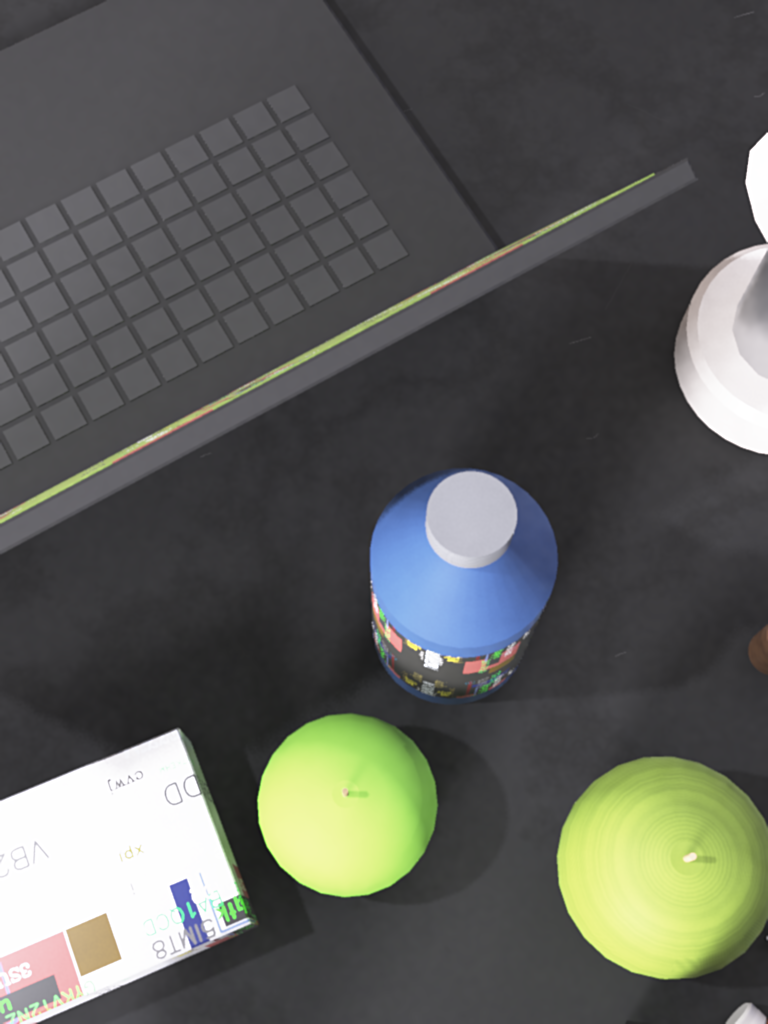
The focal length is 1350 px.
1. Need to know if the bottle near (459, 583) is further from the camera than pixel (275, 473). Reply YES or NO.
NO
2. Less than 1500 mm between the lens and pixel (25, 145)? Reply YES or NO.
YES
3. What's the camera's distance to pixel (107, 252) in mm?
About 644 mm
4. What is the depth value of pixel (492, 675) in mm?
About 542 mm
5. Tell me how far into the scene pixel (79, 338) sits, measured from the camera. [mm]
About 629 mm
